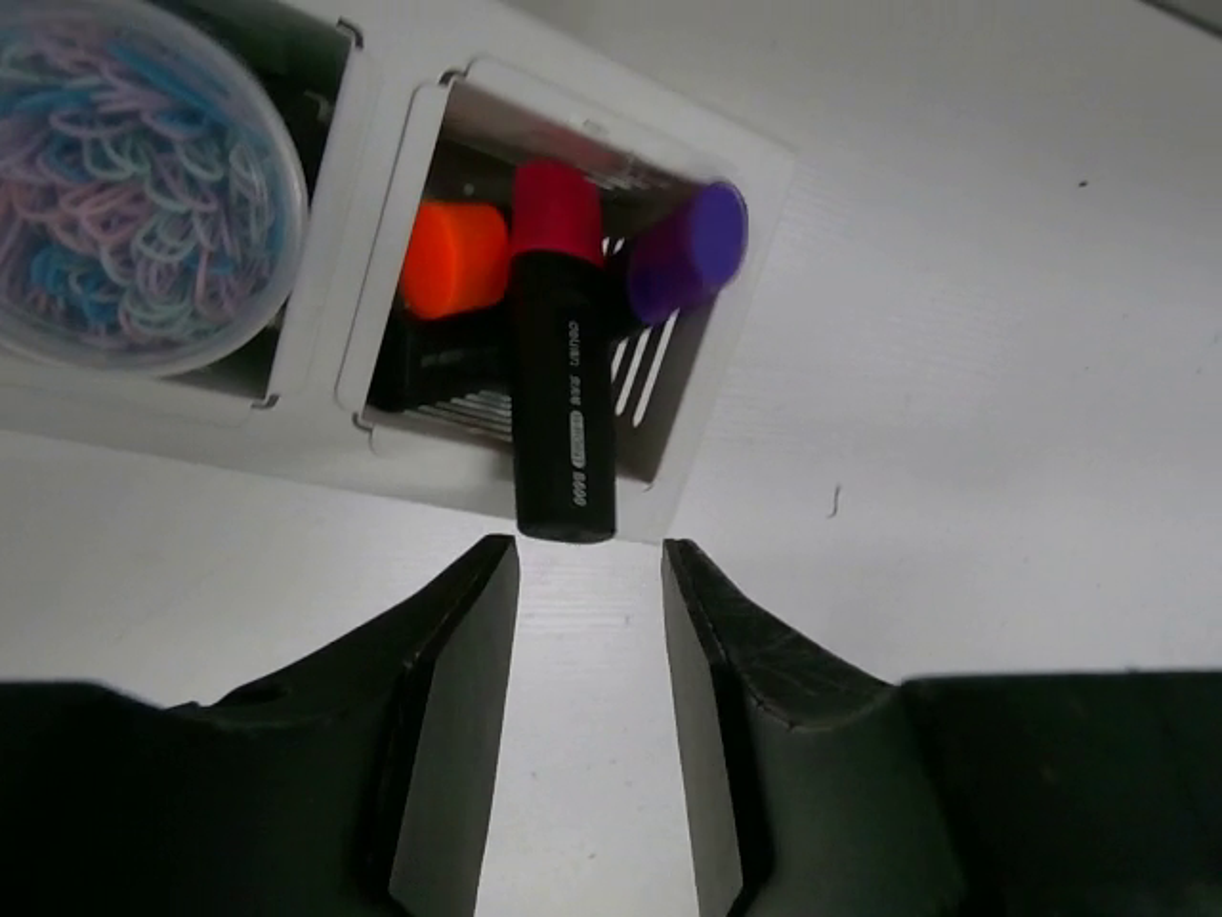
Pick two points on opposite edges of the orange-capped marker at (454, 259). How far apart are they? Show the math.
Physical span ≈ 2.6 cm
Endpoints: (451, 316), (459, 201)
Apparent span = √((459 - 451)² + (316 - 201)²) = 115 px
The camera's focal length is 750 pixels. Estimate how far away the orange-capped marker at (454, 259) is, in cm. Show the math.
Distance = focal length × physical span / apparent span = 750 × 2.6 / 115 = 17.0 cm
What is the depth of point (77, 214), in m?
0.125
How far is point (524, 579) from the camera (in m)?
0.339
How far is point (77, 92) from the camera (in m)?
0.122
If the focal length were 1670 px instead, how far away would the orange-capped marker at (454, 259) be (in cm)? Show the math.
Distance = focal length × physical span / apparent span = 1670 × 2.6 / 115 = 37.8 cm
